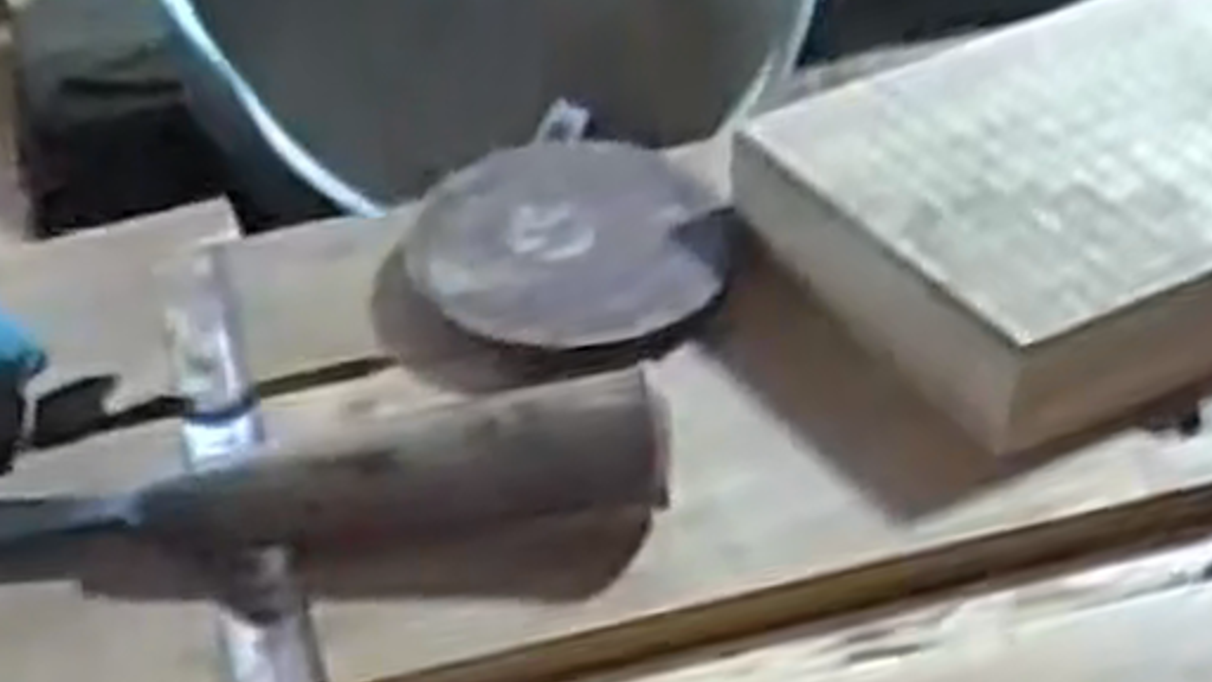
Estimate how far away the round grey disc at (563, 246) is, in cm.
55.5
